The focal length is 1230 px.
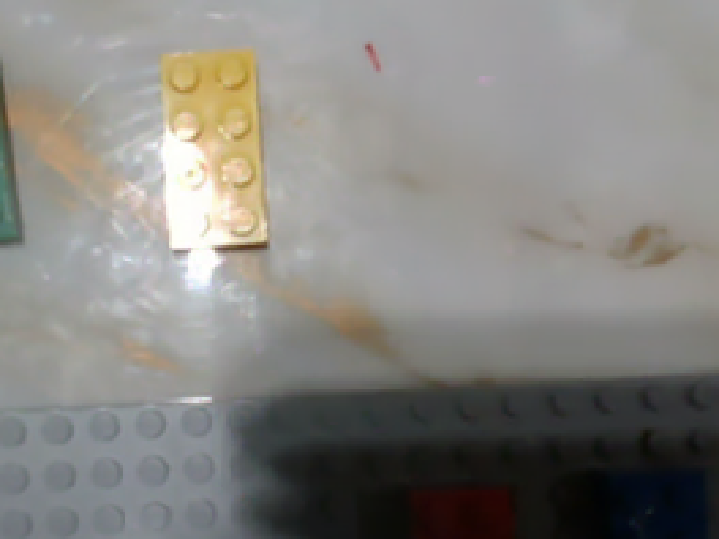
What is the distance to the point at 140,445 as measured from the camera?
0.208 metres

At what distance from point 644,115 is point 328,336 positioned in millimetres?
67

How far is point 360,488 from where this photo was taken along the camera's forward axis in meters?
0.212

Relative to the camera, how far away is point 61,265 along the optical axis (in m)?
0.210

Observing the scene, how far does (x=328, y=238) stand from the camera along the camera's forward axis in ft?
0.708

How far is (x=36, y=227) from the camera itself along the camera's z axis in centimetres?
21.0

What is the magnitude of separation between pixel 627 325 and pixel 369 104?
0.060 meters

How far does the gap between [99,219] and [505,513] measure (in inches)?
3.38

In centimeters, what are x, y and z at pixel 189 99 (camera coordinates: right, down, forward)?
(-2.8, -2.8, 20.6)

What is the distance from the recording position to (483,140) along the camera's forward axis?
0.220 meters

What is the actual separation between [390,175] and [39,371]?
7.0cm

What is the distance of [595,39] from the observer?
22.3 centimetres

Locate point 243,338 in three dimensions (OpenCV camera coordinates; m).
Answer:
(-0.020, 0.012, 0.213)

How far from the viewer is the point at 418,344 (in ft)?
0.711

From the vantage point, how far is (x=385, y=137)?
0.218m

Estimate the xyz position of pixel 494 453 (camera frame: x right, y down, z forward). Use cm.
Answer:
(2.3, 3.2, 21.5)

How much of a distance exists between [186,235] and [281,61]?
3.6 centimetres

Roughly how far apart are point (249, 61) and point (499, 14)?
46 mm
